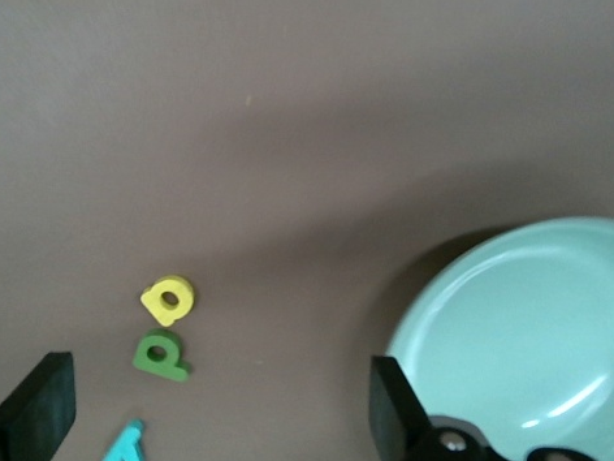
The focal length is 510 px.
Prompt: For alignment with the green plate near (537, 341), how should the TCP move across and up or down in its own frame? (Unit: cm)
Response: right: 18.0 cm and down: 5.1 cm

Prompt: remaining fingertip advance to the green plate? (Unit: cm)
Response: 13.2 cm

